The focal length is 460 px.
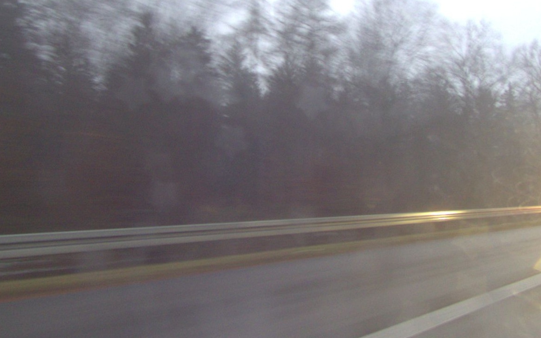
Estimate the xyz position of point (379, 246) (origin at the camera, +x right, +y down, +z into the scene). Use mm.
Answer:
(2623, 1834, 11350)

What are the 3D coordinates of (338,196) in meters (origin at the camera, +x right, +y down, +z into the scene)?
(2.67, 1.05, 18.55)

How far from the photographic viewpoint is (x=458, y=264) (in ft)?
29.9

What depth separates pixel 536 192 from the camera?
1448 inches

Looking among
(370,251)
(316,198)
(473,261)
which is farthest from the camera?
(316,198)

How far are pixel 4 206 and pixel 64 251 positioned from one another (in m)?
5.98

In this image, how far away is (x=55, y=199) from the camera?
38.2 ft

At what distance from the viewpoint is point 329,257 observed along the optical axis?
31.9 feet

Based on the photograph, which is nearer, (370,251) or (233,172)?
(370,251)

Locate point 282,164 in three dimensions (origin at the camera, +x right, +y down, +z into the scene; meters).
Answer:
(0.92, -0.36, 37.36)

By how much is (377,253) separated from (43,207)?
7.53 metres

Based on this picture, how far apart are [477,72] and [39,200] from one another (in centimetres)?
5878

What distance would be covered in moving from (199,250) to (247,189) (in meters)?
40.6

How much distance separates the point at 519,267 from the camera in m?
8.88

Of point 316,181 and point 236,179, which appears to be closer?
point 316,181

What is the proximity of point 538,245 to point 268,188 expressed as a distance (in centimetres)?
2605

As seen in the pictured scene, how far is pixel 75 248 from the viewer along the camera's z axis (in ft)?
21.8

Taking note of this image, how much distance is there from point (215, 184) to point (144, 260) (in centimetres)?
299

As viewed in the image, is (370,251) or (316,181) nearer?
(370,251)

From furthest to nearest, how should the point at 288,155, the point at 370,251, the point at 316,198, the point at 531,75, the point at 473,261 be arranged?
the point at 531,75 → the point at 288,155 → the point at 316,198 → the point at 370,251 → the point at 473,261

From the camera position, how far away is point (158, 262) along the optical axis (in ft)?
40.5

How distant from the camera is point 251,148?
50322 millimetres

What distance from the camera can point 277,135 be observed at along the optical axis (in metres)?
38.9
